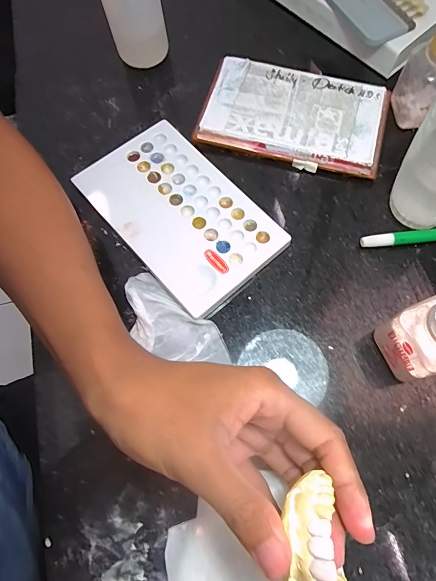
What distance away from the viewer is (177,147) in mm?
292

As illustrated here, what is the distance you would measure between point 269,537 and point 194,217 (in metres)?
0.206

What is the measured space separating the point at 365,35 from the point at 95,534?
0.430 m

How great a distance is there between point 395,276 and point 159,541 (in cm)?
23.6

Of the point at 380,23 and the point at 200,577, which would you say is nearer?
the point at 200,577

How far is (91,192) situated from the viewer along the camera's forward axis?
28.0 centimetres

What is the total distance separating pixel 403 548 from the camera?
0.192m

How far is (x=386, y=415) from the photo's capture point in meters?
0.220

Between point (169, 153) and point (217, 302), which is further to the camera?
point (169, 153)

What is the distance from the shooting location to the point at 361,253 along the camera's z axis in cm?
26.4

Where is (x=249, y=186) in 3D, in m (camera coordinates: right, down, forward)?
(0.026, -0.085, 0.289)

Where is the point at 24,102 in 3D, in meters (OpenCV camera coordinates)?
(-0.167, -0.162, 0.320)

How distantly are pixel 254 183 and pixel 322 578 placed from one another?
0.843 feet

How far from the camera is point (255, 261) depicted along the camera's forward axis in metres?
0.254

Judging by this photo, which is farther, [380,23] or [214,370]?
[380,23]

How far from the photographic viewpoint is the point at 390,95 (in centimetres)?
30.5

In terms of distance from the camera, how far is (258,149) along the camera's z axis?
11.51 inches

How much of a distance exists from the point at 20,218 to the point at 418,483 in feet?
0.960

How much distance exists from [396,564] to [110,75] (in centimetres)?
43.6

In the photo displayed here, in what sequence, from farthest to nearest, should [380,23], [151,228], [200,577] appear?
[380,23] > [151,228] > [200,577]

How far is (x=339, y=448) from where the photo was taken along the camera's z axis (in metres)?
0.163

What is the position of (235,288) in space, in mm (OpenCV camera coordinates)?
(13, -1, 250)

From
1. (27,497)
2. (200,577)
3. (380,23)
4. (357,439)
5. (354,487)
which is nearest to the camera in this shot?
(354,487)
